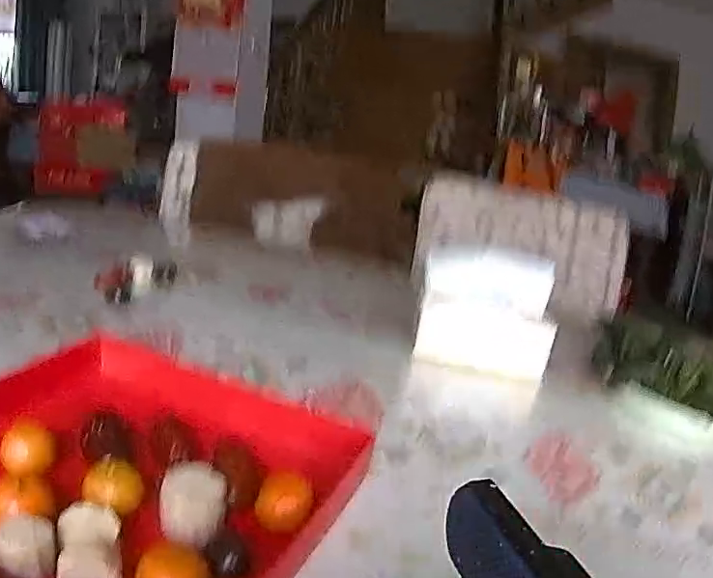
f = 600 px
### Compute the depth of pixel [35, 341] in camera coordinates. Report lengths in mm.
468 mm

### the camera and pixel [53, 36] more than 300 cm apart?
yes

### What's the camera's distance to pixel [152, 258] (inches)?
29.2 in

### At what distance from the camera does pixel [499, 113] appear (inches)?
117.8 in

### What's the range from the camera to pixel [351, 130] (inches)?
153.9 in

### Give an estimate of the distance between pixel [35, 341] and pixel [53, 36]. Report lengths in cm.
661.4 cm

